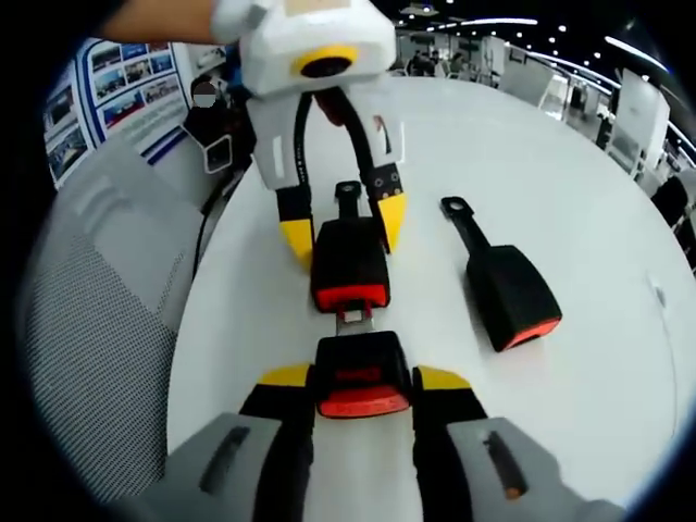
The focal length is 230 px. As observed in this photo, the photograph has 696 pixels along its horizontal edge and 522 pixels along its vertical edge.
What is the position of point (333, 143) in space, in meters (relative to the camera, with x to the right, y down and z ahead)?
(-0.039, -0.206, 0.343)

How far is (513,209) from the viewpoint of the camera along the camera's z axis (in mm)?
207

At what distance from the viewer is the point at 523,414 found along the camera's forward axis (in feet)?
0.31

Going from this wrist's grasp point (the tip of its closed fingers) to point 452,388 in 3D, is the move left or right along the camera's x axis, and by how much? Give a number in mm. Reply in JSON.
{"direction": "right", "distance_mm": 36}

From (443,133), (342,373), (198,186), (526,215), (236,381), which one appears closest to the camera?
(342,373)

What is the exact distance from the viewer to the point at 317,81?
0.09m

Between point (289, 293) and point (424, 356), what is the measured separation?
0.11 m

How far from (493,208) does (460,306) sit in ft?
0.43

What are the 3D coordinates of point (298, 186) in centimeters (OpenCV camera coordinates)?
(-3.7, -5.1, 13.6)

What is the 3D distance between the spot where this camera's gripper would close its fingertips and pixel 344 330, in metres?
0.03

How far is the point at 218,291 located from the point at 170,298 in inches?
2.58

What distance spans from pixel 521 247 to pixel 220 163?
1.92 m

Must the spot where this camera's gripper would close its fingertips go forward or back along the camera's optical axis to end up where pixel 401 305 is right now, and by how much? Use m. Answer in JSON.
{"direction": "forward", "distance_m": 0.031}

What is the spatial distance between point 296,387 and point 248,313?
102mm

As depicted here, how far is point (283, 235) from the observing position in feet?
0.70

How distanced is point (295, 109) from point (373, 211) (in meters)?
0.09

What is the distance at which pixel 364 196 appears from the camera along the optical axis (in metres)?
0.24

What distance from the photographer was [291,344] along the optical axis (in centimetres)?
14.6

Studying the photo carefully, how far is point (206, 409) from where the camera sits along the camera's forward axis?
4.55 inches

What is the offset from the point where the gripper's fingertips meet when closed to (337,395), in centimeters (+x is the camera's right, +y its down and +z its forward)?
(-1.3, 0.1, -2.7)

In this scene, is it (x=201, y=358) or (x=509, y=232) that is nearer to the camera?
(x=201, y=358)

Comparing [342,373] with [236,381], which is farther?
[236,381]

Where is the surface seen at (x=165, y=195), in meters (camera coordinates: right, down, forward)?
(-0.219, -0.082, 0.186)

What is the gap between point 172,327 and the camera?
0.548ft

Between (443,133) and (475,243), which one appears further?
(443,133)

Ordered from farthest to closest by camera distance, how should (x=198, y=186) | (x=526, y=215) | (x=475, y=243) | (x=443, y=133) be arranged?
(x=198, y=186) > (x=443, y=133) > (x=526, y=215) > (x=475, y=243)

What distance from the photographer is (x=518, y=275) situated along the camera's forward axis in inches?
4.97
